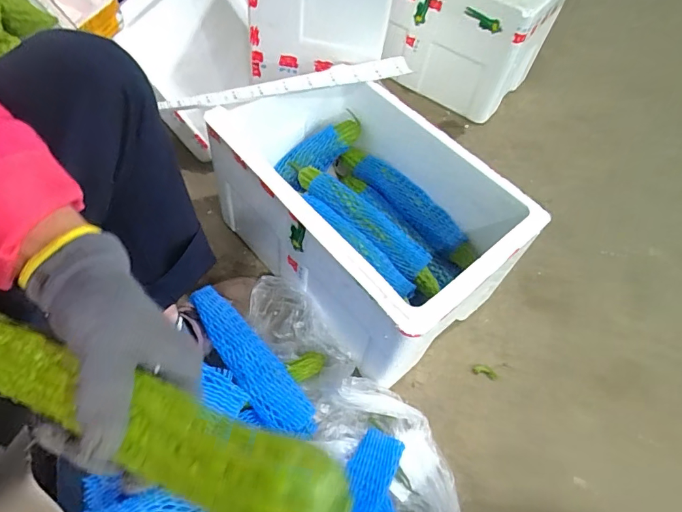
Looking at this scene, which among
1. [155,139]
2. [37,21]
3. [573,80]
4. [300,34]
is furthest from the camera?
[573,80]

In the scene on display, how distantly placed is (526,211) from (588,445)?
0.375 m

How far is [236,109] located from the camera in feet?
2.205

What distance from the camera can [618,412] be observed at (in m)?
0.712

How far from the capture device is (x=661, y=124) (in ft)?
4.450

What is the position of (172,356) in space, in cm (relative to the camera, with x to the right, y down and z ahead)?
(-9.8, 5.8, 25.6)

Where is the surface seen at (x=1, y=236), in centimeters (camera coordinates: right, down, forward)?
(-20.6, -1.2, 26.7)

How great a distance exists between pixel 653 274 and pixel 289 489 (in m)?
0.988

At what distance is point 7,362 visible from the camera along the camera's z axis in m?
0.270

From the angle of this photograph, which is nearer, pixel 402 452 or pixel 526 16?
pixel 402 452

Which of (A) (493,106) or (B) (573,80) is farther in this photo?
(B) (573,80)

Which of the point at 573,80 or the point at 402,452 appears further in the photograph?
the point at 573,80

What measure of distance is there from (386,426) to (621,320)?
502 millimetres

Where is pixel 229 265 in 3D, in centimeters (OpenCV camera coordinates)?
(-20.2, 1.7, 80.0)

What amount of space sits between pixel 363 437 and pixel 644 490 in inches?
16.28

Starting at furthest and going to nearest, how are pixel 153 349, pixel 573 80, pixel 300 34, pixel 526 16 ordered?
1. pixel 573 80
2. pixel 526 16
3. pixel 300 34
4. pixel 153 349

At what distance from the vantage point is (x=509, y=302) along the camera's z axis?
0.796 metres

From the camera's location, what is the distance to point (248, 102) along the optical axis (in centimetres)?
67.2

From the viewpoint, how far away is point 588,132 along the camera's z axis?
120.4 cm

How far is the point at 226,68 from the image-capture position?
0.860 meters

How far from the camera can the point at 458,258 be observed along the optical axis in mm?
731

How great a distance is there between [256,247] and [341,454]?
361 millimetres

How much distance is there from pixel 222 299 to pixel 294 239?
135mm
